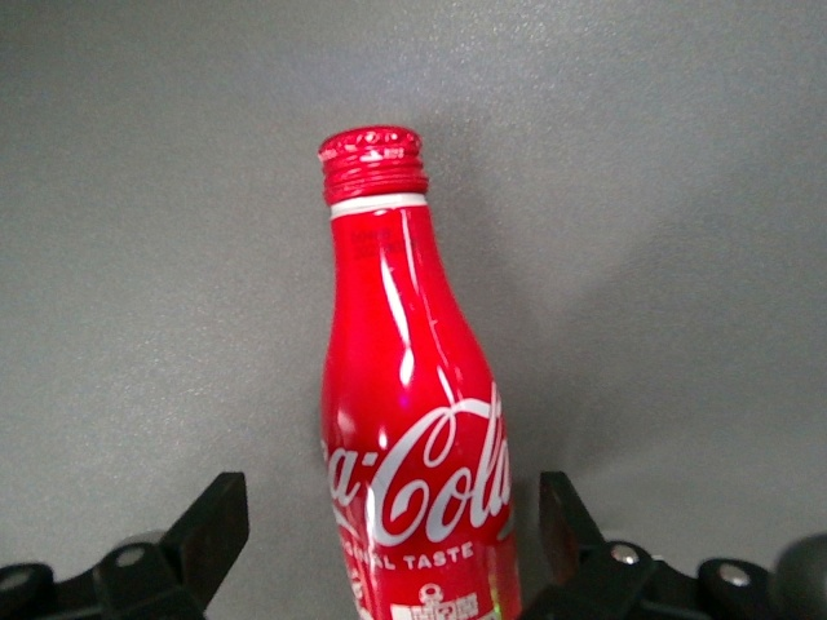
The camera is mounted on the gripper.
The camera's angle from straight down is 7°.
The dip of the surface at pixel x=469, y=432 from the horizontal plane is 32°.
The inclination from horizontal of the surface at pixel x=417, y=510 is 4°.
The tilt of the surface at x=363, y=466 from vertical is 68°.
